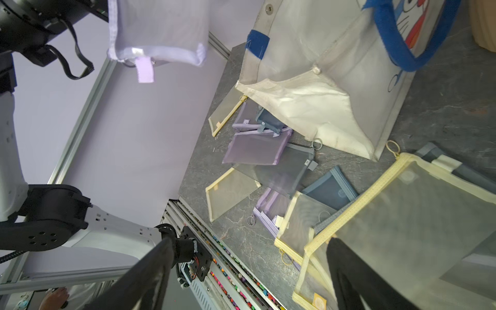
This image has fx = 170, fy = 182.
How far do I shift left or right to line up with the bag at x=321, y=73, in mm?
right by 68 millimeters

What forward advance puts the fingertips level with the bag at x=321, y=73, in mm?
119 millimeters

Give the up/down error between the gripper's forward axis and the bag at x=321, y=73, measured in the wrist camera view. Use mm.
up by 75 millimeters

